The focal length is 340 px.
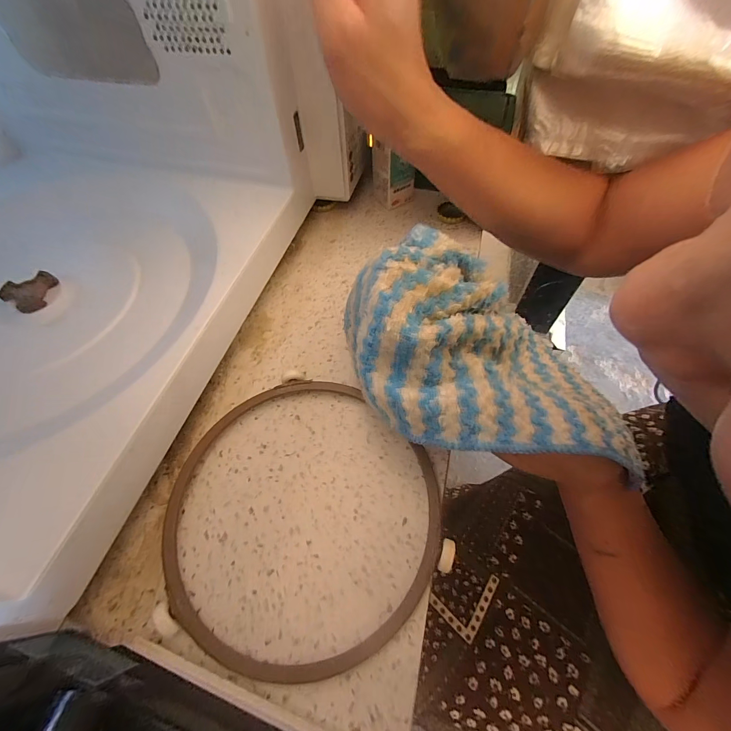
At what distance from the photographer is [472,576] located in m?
0.39

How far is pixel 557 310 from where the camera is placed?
1.946ft

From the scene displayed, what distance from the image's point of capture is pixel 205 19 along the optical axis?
0.20 metres

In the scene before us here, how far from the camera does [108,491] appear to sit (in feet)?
0.56

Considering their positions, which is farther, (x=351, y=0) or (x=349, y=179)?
(x=349, y=179)

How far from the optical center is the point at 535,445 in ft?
0.52

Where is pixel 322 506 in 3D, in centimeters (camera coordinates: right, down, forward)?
(-2.6, 8.4, 20.2)

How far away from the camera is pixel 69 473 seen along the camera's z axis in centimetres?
17.0

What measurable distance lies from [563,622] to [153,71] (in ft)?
1.96

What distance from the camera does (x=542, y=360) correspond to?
217 mm

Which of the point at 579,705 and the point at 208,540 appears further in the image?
the point at 579,705

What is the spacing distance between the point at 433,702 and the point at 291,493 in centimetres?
31.0

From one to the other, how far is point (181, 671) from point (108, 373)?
0.17 metres

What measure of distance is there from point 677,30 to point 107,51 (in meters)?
0.37

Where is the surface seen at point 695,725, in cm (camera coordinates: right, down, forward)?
(22.2, 24.2, 22.7)

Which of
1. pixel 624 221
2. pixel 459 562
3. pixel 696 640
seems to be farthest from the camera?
pixel 459 562

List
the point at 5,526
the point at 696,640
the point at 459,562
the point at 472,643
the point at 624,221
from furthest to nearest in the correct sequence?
the point at 459,562 > the point at 472,643 > the point at 624,221 > the point at 696,640 > the point at 5,526

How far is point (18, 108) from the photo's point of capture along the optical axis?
0.949ft

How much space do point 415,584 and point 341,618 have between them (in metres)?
0.04

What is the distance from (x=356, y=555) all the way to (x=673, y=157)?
0.37 metres

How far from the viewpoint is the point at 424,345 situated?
0.16 meters

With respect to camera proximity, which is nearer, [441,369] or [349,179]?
[441,369]

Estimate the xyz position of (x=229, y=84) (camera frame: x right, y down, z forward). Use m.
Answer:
(-0.093, -0.192, 0.231)
